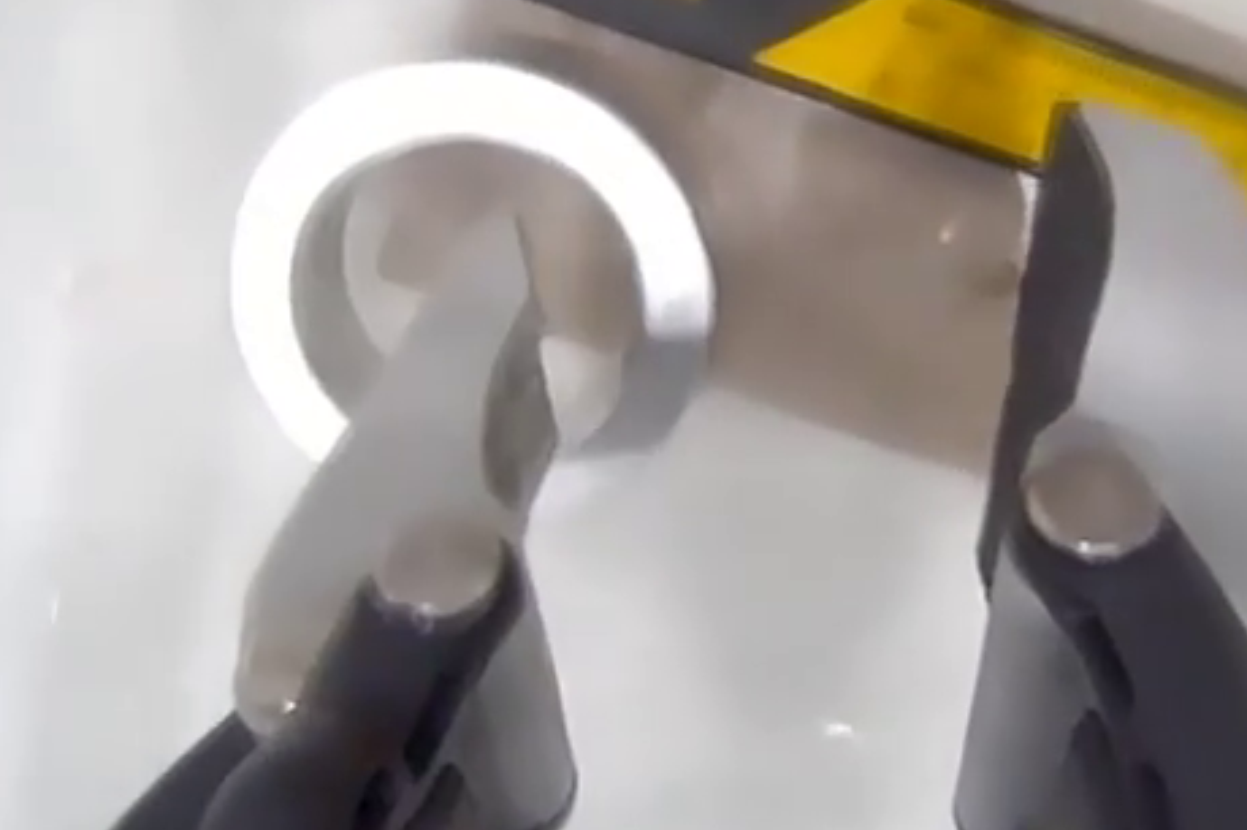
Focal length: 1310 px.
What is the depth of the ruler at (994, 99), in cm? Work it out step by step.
Physical size ≈ 1.5 cm
Edges: (975, 153), (1026, 12)
Apparent size = √((1026 - 975)² + (153 - 12)²) = 150 px
Distance from the camera = focal length · physical size / apparent size = 1310 · 1.5 / 150 = 13.1 cm
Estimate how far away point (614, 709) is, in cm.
16.4
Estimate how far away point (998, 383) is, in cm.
15.2
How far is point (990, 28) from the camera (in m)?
0.133
